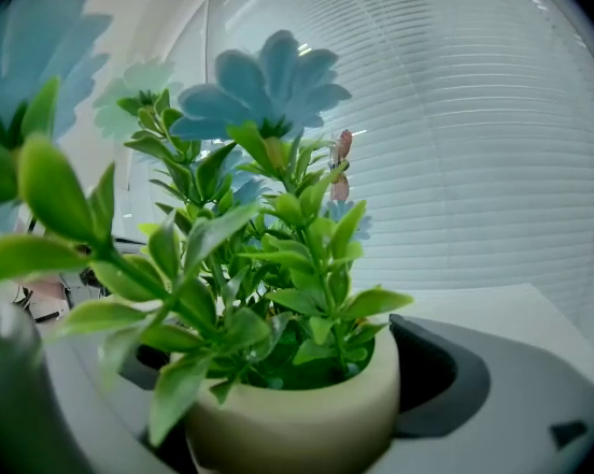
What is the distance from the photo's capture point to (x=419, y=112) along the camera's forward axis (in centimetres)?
16.9

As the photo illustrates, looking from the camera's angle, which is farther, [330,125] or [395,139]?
[330,125]

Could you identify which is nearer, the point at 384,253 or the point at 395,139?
the point at 395,139

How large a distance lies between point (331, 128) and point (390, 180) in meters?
0.13

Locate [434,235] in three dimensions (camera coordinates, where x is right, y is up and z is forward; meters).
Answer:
(0.202, 0.001, 0.202)

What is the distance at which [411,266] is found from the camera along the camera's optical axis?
23.1 cm

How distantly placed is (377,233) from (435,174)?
0.411 ft

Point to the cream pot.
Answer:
[298,433]

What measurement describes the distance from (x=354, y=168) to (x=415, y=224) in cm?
13.0

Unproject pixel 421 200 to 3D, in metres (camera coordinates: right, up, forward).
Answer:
(0.181, 0.052, 0.203)

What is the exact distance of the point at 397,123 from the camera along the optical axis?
0.19 meters

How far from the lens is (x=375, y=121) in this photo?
0.685 feet

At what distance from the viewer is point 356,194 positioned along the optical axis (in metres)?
0.26

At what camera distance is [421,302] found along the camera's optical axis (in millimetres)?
224

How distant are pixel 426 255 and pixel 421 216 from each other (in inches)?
2.36

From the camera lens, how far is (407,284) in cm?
24.1

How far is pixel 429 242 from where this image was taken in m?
0.21
